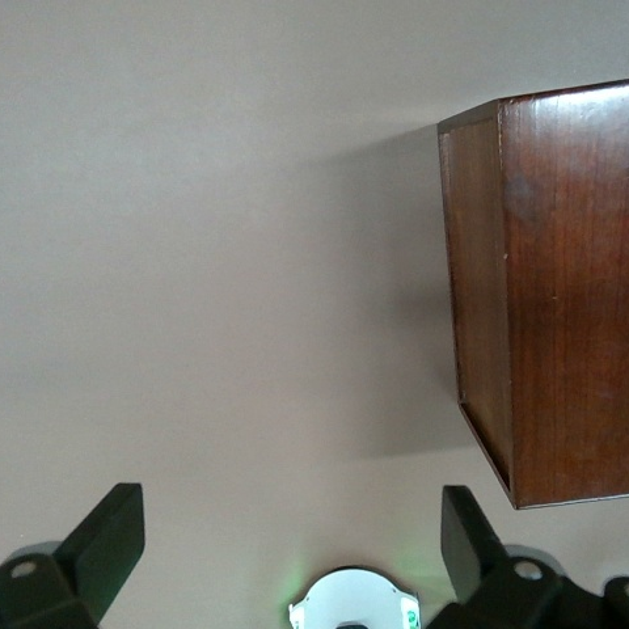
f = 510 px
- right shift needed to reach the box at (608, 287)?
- yes
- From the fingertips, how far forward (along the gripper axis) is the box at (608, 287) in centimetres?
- 23.7 cm
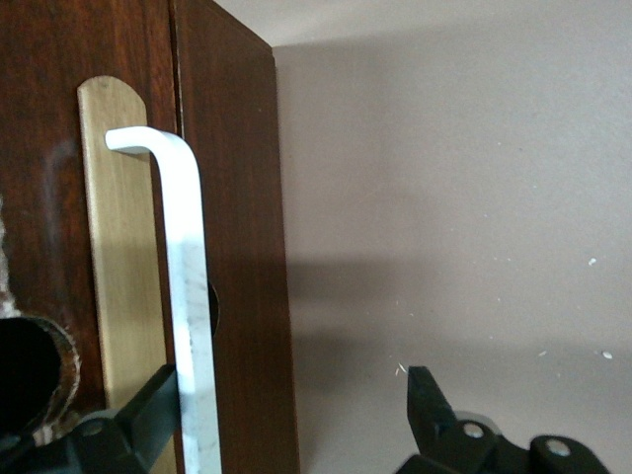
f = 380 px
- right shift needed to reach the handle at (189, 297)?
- no
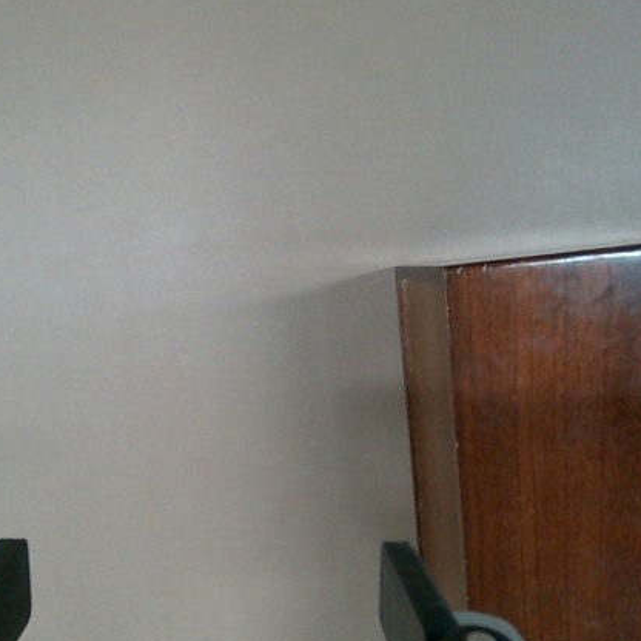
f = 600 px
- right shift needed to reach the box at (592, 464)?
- yes
